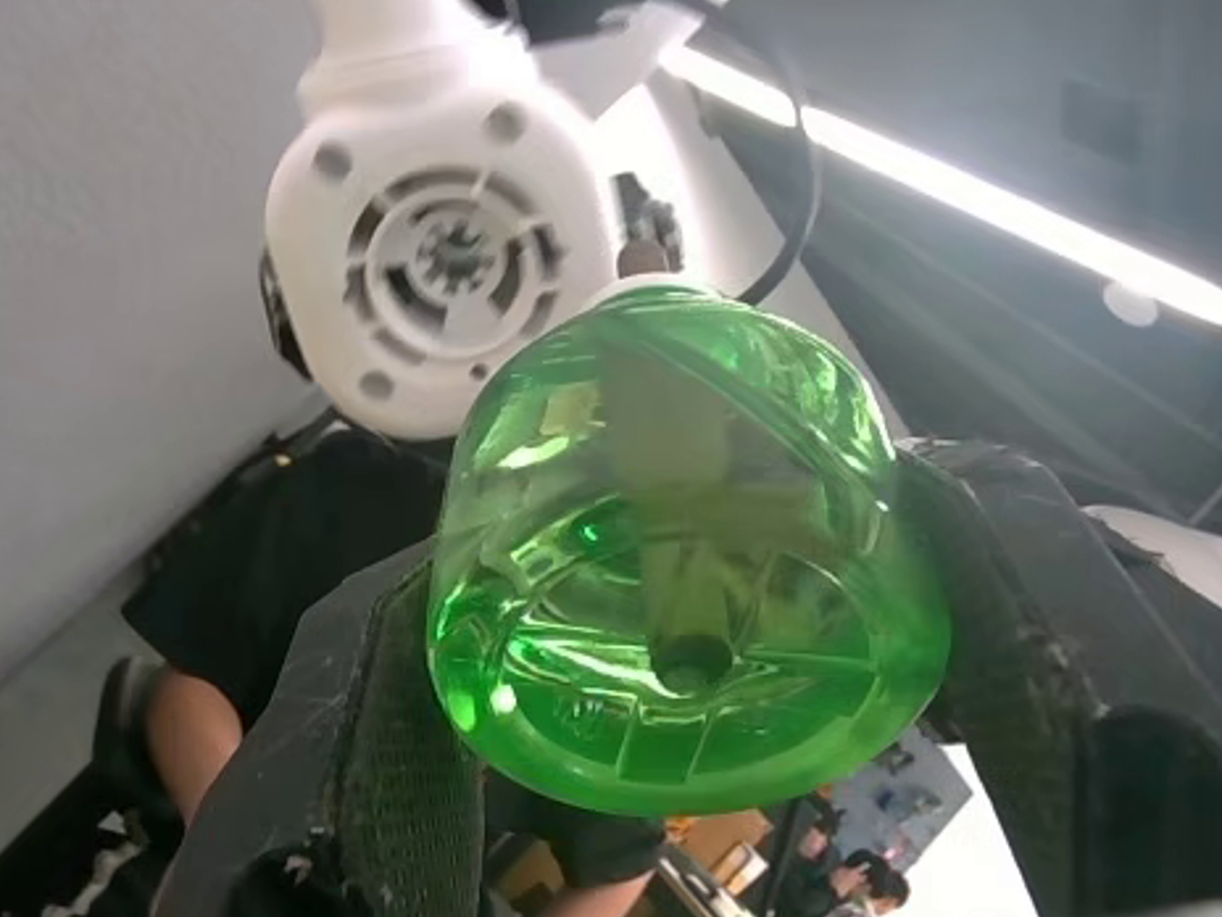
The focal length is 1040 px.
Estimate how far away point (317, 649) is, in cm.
8.6
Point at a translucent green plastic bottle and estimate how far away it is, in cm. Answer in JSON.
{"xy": [691, 612], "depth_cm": 8.8}
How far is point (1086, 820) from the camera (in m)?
0.066
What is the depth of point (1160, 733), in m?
0.063
